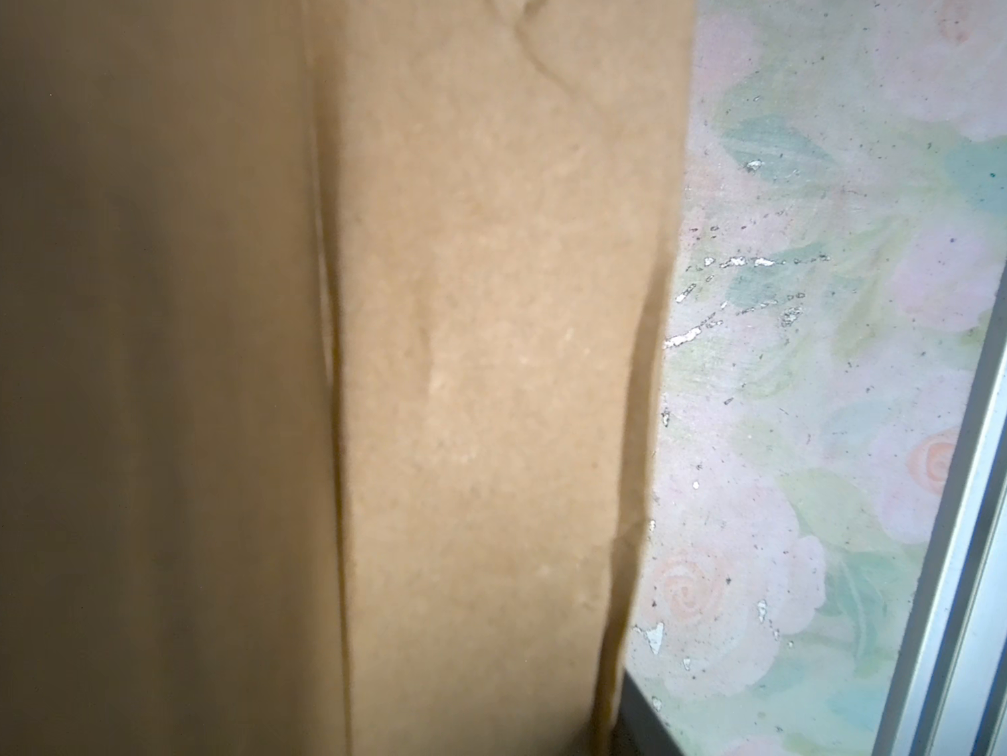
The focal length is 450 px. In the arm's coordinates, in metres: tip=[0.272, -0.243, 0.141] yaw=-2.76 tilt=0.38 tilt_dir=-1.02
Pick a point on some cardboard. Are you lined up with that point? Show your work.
Cardboard: pixel (501, 70)
Where the gripper would land: (490, 470)
Gap right in the image ≈ 0.005 m
Gap up in the image ≈ 0.091 m
Image right, in the arm's axes = (cos(yaw), sin(yaw)) = (cos(-2.76), sin(-2.76)) = (-0.928, -0.372)
Image up, in the arm's axes = (-sin(yaw), cos(yaw)) = (0.372, -0.928)
Move = gap right * image right + gap up * image up = 0.005 * (-0.928, -0.372) + 0.091 * (0.372, -0.928) = (0.029, -0.086) m
Goal = tip + move = (0.272, -0.243) + (0.029, -0.086) = (0.301, -0.329) m
Distance to move = sqrt(0.029^2 + (-0.086)^2) = 0.091 m
Lined up (within 0.02 m)? 0.091 >= 0.02, so no
